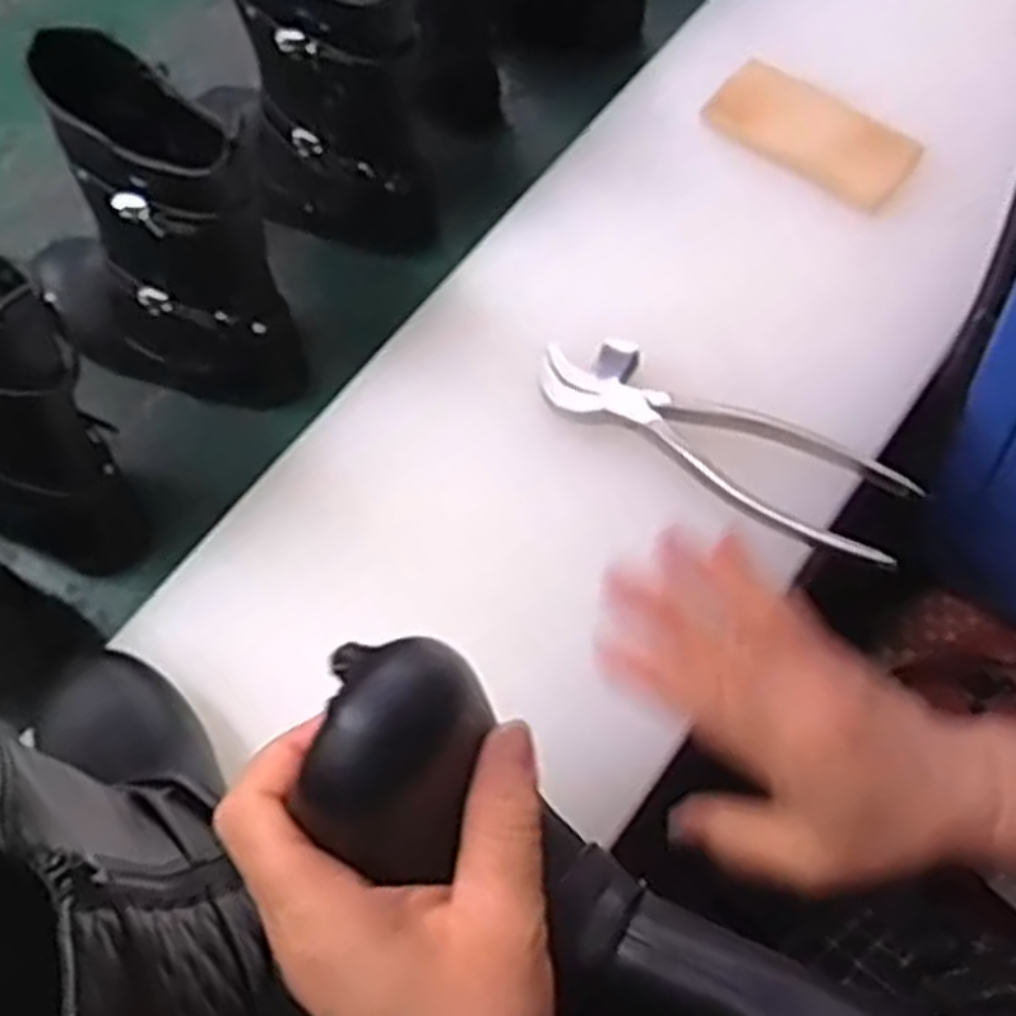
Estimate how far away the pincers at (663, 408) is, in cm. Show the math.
Edges: (543, 390), (893, 558)
Actual size ≈ 18.5 cm
Size in pixels = √((893 − 543)² + (558 − 390)²) = 388 px
Focal length ≈ 1070 px
Distance from the camera = focal length × actual size / size in pixels = 1070 × 18.5 / 388 = 51.0 cm
